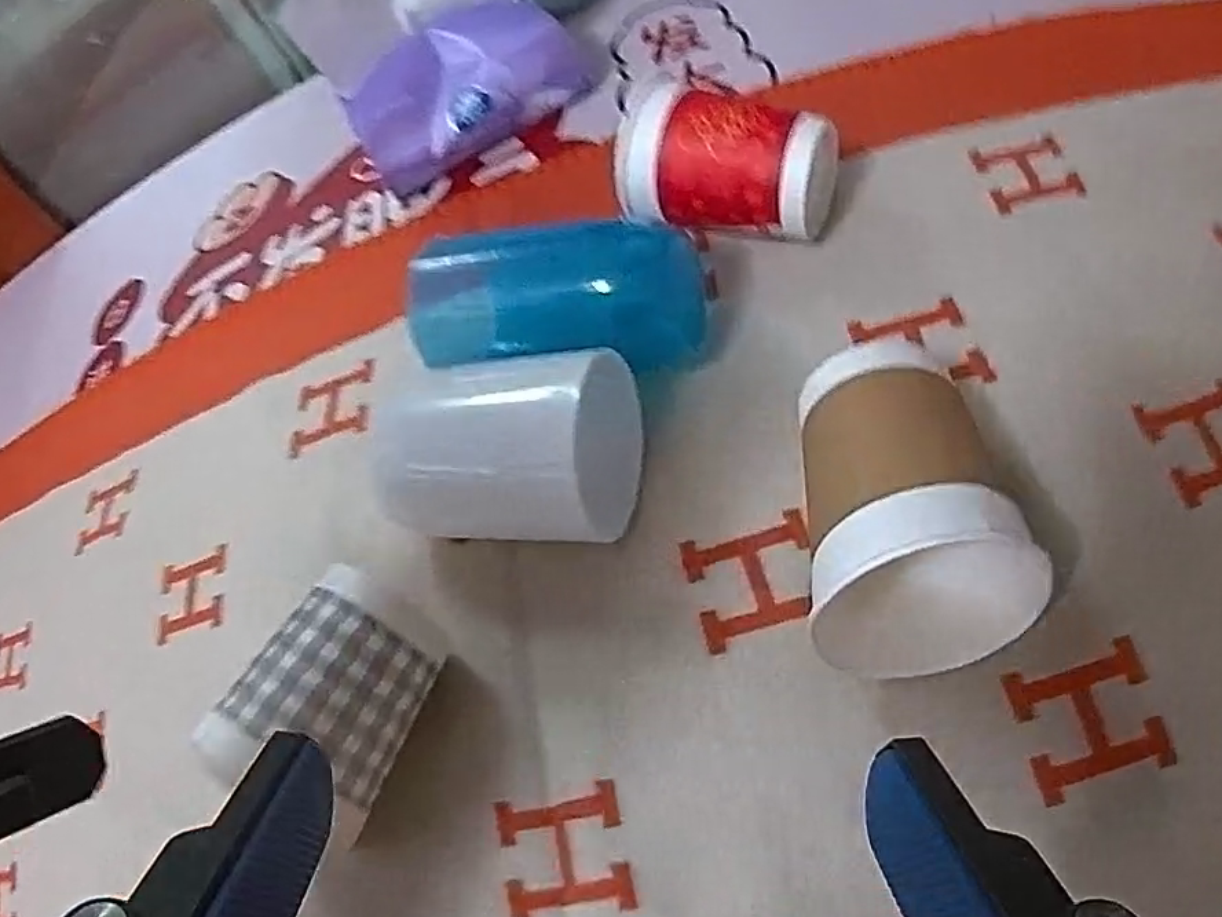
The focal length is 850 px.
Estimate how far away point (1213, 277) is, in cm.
28.7
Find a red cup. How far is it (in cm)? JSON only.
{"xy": [727, 161], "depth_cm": 32.9}
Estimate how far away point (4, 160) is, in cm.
69.4
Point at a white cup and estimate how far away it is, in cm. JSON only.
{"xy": [507, 448], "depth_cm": 29.8}
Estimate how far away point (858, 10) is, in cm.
44.2
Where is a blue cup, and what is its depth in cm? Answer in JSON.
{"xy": [555, 296], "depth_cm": 31.5}
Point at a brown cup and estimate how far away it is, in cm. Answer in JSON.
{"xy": [913, 510], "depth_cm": 21.7}
